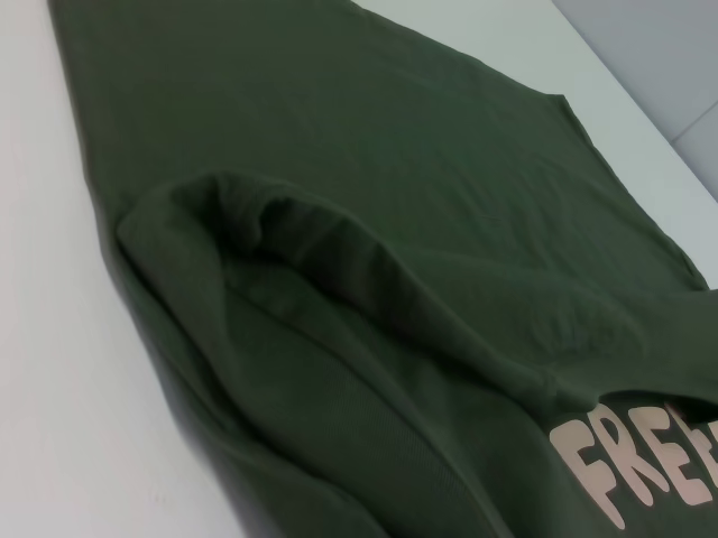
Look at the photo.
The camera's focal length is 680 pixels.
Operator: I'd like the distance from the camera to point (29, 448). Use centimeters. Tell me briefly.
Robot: In camera coordinates, point (29, 448) has a depth of 16.3 cm.
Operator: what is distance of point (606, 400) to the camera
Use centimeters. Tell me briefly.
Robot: In camera coordinates, point (606, 400) has a depth of 34.7 cm.
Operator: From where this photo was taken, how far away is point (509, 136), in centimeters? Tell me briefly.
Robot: Seen from the camera, point (509, 136) lies at a depth of 53.2 cm.
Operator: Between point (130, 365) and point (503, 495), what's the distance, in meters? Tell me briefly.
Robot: The 3D distance between point (130, 365) and point (503, 495) comes to 0.138 m.
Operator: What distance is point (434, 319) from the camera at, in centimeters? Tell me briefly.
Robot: Point (434, 319) lies at roughly 28.1 cm from the camera.
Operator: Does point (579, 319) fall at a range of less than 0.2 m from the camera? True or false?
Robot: False.
